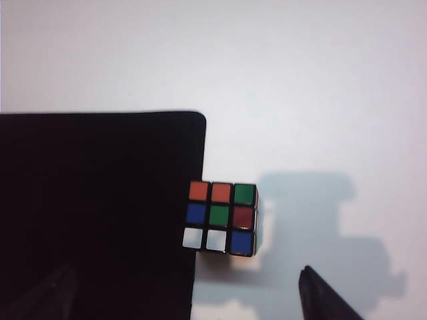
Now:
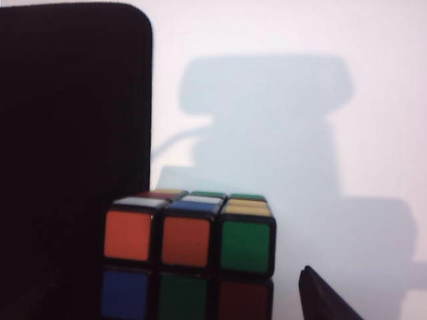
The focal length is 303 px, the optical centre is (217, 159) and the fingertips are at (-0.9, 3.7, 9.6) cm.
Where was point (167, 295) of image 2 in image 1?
[213, 213]
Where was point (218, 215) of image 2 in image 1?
[234, 183]
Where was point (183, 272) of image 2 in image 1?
[219, 204]
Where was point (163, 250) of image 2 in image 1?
[212, 195]
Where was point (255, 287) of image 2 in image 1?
[247, 209]
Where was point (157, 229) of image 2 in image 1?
[210, 188]
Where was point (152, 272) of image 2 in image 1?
[207, 204]
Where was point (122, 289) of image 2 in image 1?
[195, 211]
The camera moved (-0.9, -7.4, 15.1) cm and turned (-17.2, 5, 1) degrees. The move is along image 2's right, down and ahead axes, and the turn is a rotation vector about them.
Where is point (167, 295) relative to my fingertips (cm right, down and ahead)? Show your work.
Same point in image 1: (213, 213)
Lens distortion: small
Corrected for the turn = (213, 213) rotated by (17.2, -5, -1) degrees = (187, 122)
Parallax in y = 122 - 295 = -173 px
Pixels from centre = 122 - 159 = -37 px
Depth = (focal length · move down - pixels from centre · move ahead) / parallax = (303 · (-7.4) - (-37) · 15.1) / (-173) = (-2242.2 - (-558.7)) / (-173) = -1683.5 / (-173) = 9.7 cm
Right of the camera = (x - centre x) · depth / focal length = (167 - 217) · 9.7 / 303 = -1.6 cm
Down from the camera = (y - centre y) · depth / focal length = (295 - 159) · 9.7 / 303 = 4.4 cm
From the fingertips = (right, down, depth) - fingertips = (-1.6, 4.4, 9.7) - (-0.9, 3.7, 9.6) = (-0.7, 0.7, 0.1) cm
Between the fingers? yes
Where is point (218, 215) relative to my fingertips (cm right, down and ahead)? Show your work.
Same point in image 1: (234, 183)
Lens distortion: small
Corrected for the turn = (234, 183) rotated by (17.2, -5, -1) degrees = (207, 91)
Parallax in y = 91 - 215 = -124 px
Pixels from centre = 91 - 159 = -68 px
Depth = (focal length · move down - pixels from centre · move ahead) / parallax = (303 · (-7.4) - (-68) · 15.1) / (-124) = (-2242.2 - (-1026.8)) / (-124) = -1215.4 / (-124) = 9.8 cm
Right of the camera = (x - centre x) · depth / focal length = (218 - 217) · 9.8 / 303 = 0.0 cm
Down from the camera = (y - centre y) · depth / focal length = (215 - 159) · 9.8 / 303 = 1.8 cm
From the fingertips = (right, down, depth) - fingertips = (0.0, 1.8, 9.8) - (-0.9, 3.7, 9.6) = (0.9, -1.9, 0.2) cm
Between the fingers? maybe
